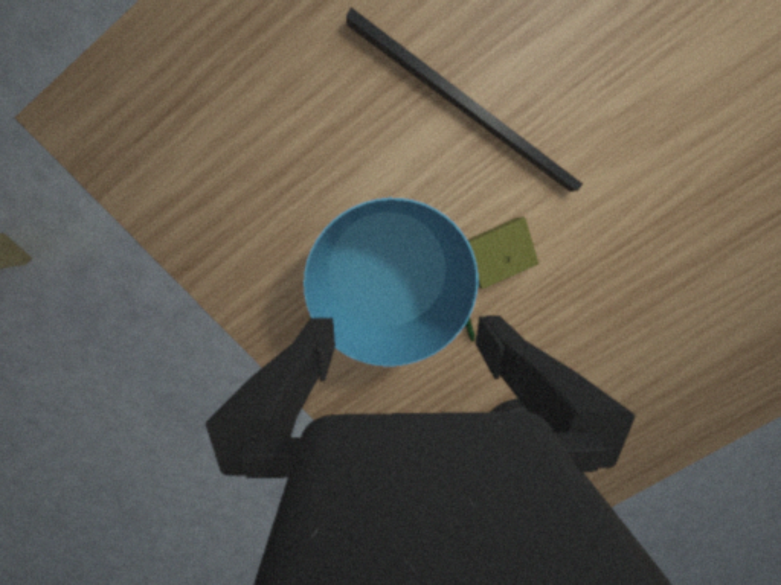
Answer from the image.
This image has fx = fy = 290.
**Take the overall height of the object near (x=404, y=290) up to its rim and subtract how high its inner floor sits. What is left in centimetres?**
6.6 cm

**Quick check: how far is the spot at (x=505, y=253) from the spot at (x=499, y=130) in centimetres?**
11.6 cm

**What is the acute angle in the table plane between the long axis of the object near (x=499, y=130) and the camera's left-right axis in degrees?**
31 deg

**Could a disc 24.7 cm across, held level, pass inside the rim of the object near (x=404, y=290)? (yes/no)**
no

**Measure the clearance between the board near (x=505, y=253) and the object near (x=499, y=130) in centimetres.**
4.9 cm

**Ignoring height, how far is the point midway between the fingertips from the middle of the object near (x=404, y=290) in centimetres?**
0.8 cm

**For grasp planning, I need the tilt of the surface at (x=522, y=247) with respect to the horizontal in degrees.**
0 deg

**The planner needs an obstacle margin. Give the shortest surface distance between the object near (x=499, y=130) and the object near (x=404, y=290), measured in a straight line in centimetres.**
9.9 cm

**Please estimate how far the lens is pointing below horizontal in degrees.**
73 deg

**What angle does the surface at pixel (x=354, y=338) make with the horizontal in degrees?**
83 deg

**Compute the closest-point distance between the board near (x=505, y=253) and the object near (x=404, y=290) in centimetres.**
1.6 cm

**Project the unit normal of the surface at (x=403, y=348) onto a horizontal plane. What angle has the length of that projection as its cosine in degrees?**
5 deg

